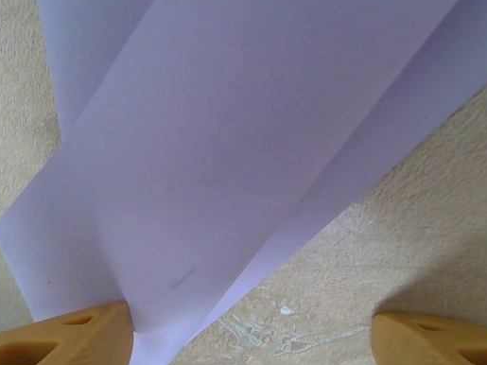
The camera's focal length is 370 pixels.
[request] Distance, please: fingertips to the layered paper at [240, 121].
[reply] 54 mm
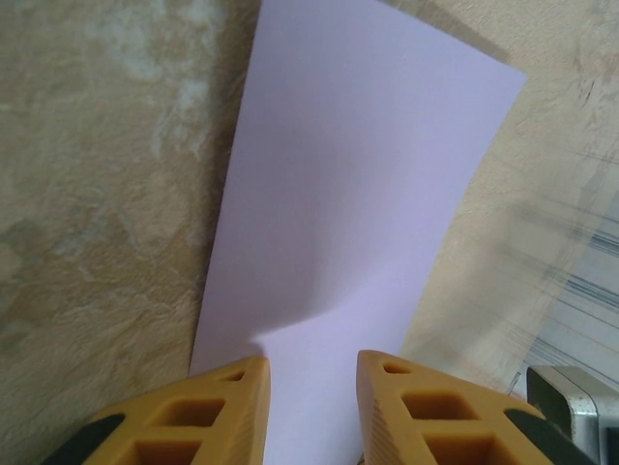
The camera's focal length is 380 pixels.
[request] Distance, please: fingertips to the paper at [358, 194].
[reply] 44 mm
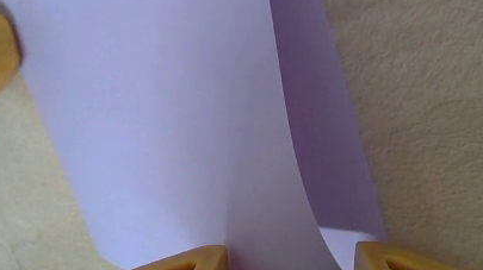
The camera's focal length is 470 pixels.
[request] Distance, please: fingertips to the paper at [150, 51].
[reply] 55 mm
